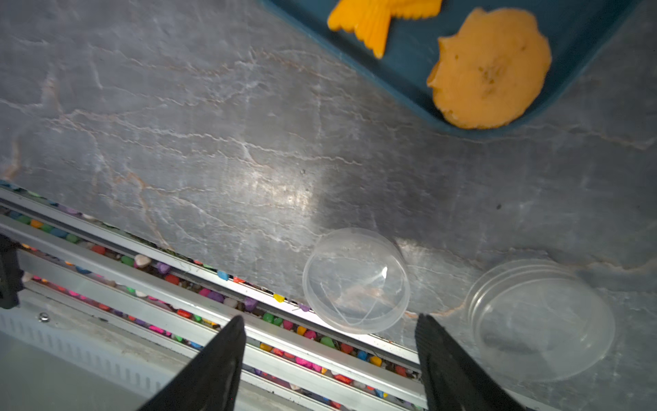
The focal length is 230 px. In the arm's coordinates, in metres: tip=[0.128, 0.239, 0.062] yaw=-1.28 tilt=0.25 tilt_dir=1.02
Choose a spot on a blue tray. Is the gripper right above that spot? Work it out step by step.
Blue tray: at (578, 24)
Spot straight below the gripper: (346, 260)
Offset right in the image ≈ 0.093 m
Offset up in the image ≈ 0.114 m
Image right, in the arm's axes = (cos(yaw), sin(yaw)) = (cos(-1.28), sin(-1.28)) = (0.287, -0.958)
Image up, in the arm's axes = (-sin(yaw), cos(yaw)) = (0.958, 0.287)
Move = offset right × image right + offset up × image up = 0.093 × (0.287, -0.958) + 0.114 × (0.958, 0.287) = (0.136, -0.056) m
Target = tip + move = (0.128, 0.239) + (0.136, -0.056) = (0.264, 0.183) m
Length of the move = √(0.136² + (-0.056)²) = 0.147 m
Lined up (within 0.02 m)? 0.147 ≥ 0.02, so no
